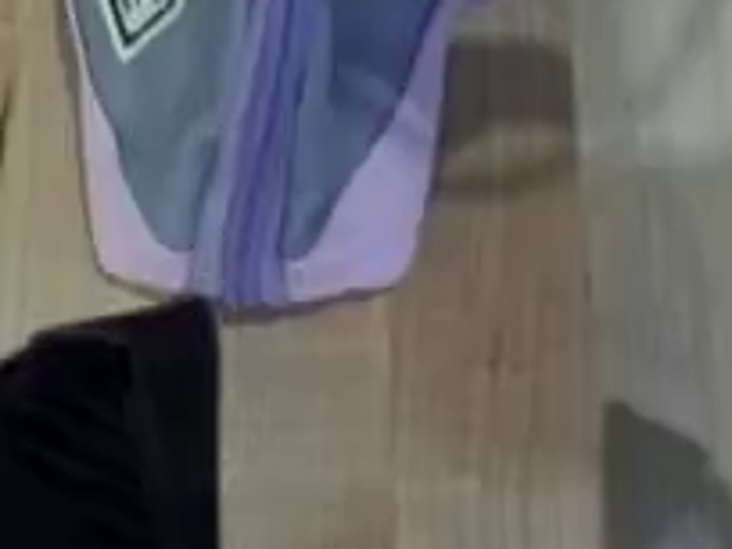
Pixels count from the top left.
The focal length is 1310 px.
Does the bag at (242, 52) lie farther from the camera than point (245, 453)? Nope
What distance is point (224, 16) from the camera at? 24.1 cm
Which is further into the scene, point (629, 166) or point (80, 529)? Point (629, 166)
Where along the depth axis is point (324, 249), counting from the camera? 26.9 cm
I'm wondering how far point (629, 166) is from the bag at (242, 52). 11.7 cm
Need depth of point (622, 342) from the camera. 30.1 cm
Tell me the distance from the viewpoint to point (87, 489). 11.1 cm
